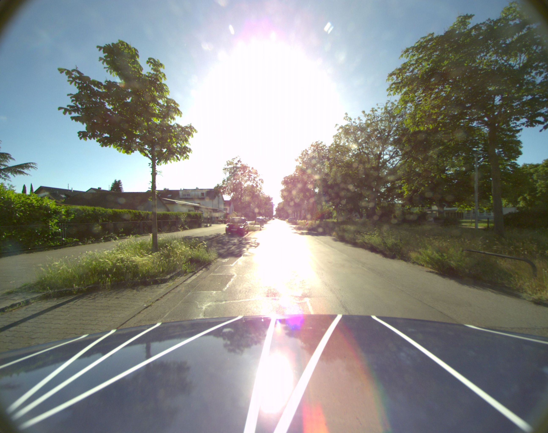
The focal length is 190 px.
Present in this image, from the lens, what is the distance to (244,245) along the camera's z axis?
11.5 meters

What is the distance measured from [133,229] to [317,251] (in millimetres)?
12189

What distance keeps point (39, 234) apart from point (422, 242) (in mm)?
15311

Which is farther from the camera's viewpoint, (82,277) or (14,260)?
(14,260)

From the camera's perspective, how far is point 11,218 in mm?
6887

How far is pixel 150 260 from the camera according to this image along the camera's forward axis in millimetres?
5764

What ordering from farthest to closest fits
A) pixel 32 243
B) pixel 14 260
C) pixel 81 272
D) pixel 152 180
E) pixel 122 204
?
1. pixel 122 204
2. pixel 32 243
3. pixel 14 260
4. pixel 152 180
5. pixel 81 272

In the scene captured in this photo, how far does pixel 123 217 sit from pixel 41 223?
4.34 m

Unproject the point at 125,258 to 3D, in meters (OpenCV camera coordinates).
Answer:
(-4.36, 1.16, 5.59)

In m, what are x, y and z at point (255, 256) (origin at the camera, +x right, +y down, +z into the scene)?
(-0.86, 1.63, 8.23)

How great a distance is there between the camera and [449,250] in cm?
645

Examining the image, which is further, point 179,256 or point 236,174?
point 236,174

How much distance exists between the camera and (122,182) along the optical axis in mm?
68101

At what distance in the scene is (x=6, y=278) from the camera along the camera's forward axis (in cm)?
482

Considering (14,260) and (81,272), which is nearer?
(81,272)

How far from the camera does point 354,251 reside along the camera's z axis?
9.25 m

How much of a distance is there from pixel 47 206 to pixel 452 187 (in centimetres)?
2805

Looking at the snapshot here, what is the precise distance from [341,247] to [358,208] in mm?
30323

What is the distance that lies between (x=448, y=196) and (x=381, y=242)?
1445 cm

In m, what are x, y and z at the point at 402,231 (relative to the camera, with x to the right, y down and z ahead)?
(6.95, 0.70, 10.52)

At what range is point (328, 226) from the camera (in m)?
20.6

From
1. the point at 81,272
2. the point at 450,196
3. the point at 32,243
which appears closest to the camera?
the point at 81,272

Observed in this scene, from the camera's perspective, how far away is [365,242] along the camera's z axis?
9149 millimetres
